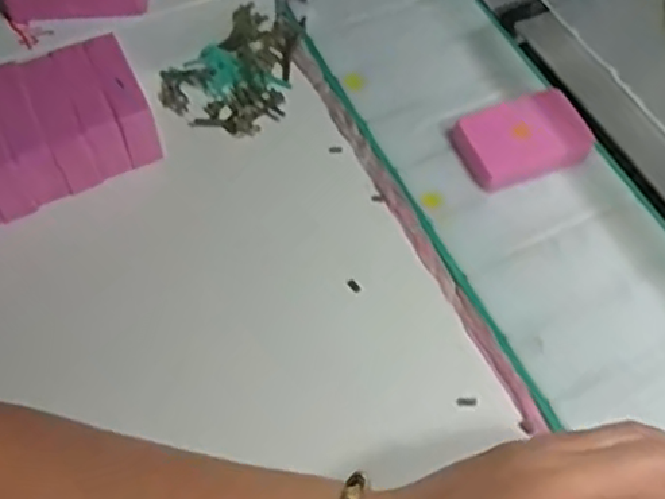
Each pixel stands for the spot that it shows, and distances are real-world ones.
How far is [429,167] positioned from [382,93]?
0.061 meters

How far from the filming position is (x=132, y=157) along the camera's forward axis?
0.460m

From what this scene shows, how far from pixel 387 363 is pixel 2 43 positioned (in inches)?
10.97

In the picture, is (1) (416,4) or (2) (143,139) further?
(1) (416,4)

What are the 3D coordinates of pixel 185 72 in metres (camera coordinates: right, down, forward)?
(-0.088, -0.108, 0.490)

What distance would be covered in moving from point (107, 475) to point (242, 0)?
30.1cm

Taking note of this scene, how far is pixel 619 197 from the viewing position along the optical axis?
45.0 cm

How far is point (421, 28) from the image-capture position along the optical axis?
20.56 inches

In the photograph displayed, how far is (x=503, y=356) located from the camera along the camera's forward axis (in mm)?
408

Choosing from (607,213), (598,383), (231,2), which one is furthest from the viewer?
(231,2)

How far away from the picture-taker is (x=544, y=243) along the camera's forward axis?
43.5cm

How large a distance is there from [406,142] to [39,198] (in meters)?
0.207

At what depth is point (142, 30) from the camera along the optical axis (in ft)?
1.559

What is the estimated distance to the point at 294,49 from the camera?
20.34 inches

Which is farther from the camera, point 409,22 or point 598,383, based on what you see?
point 409,22

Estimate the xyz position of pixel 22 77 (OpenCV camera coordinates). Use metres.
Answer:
(-0.171, -0.095, 0.450)

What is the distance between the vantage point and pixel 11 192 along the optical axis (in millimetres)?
435

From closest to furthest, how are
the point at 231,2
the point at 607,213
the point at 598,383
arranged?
the point at 598,383 → the point at 607,213 → the point at 231,2

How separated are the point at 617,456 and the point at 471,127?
0.737 ft

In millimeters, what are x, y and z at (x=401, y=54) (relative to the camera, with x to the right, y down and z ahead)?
(44, -124, 508)

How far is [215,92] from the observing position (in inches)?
19.56

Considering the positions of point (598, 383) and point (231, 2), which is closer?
point (598, 383)
